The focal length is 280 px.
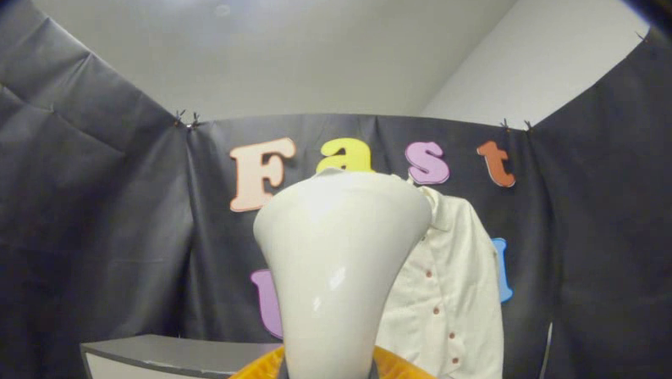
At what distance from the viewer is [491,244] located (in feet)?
1.98

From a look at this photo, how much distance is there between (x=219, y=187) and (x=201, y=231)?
213mm

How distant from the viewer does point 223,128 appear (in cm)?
119.9

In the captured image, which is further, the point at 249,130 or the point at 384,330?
the point at 249,130

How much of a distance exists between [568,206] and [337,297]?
1270mm

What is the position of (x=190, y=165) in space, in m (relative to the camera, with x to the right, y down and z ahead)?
(-0.609, -0.134, 1.061)

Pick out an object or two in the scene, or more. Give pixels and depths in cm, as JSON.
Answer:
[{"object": "cream button-front shirt", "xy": [456, 301], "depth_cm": 52.4}, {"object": "garment steamer", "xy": [333, 292], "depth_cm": 10.2}]

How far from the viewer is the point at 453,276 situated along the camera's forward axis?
1.827 feet

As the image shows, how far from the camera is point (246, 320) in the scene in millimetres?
801

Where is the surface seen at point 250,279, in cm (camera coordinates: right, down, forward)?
(-29.4, 34.7, 87.4)

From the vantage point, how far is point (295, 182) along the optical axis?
1.06 meters

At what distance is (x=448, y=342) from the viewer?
48.6 centimetres

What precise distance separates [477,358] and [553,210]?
90.8 centimetres

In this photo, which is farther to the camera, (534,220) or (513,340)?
(534,220)

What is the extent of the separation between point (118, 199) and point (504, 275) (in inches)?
55.78

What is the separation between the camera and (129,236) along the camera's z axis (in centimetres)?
67.0

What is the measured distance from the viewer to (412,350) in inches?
18.61

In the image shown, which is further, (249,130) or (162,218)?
(249,130)
